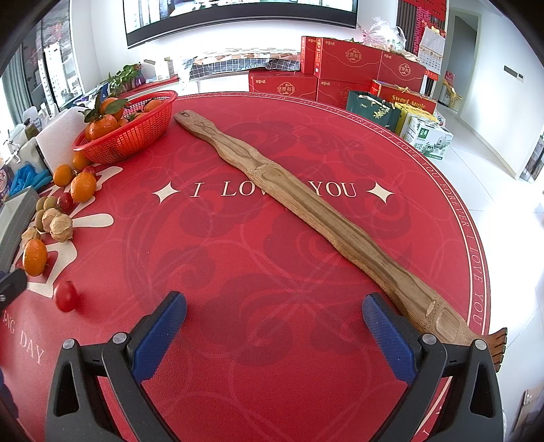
- I want to know how far the spot at <254, 67> is from the camera. Roughly is fine.
- 116cm
- How far from the spot at <354, 377> is the long wooden back-scratcher at <306, 211>? Roughly is fine.
- 11cm
- which is nearer, the spot at <390, 232> or the spot at <384, 136>
- the spot at <390, 232>
- What's the depth to the spot at <258, 237>? Roughly is fine.
- 14cm
- camera to the long wooden back-scratcher at <306, 211> distance pls
Roughly is fine.
- 14cm
- Compute the depth of the spot at <425, 192> in camera coordinates. Roughly is fine.
- 17cm
